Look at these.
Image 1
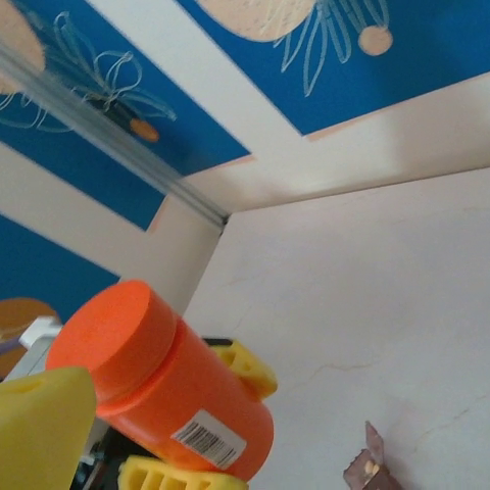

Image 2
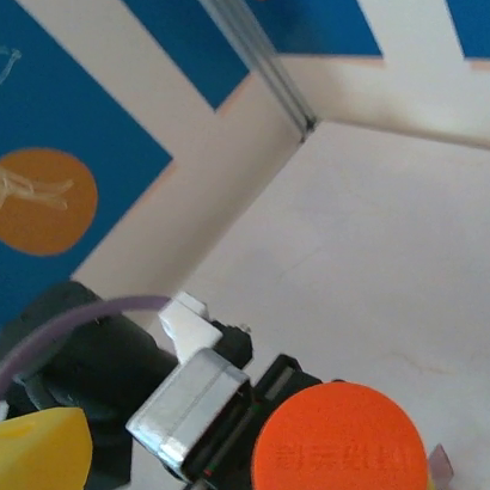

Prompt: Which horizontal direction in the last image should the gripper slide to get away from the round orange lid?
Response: left

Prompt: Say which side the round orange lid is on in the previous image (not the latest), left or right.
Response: left

